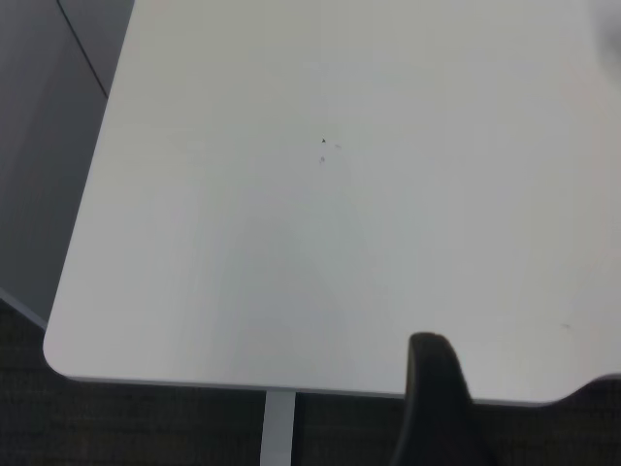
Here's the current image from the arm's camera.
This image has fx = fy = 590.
<question>farther from camera: the spot at pixel (16, 169) than the spot at pixel (386, 422)?</question>
<answer>no</answer>
<question>farther from camera: the spot at pixel (79, 403) than the spot at pixel (154, 365)?</question>
<answer>yes</answer>
<question>What is the distance between the camera and the spot at pixel (83, 346)? Roughly is fine.</question>
<answer>The depth at the spot at pixel (83, 346) is 49 centimetres.</answer>
